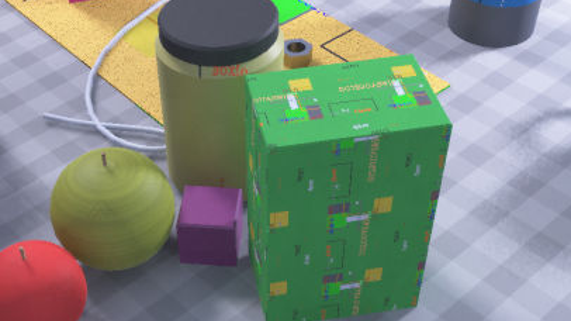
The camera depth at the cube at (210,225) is 55.8 centimeters.
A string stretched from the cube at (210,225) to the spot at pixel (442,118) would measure 17.3 centimeters.
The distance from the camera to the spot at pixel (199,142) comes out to 58.2 centimeters.
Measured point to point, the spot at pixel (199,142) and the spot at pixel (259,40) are 8.5 centimeters apart.
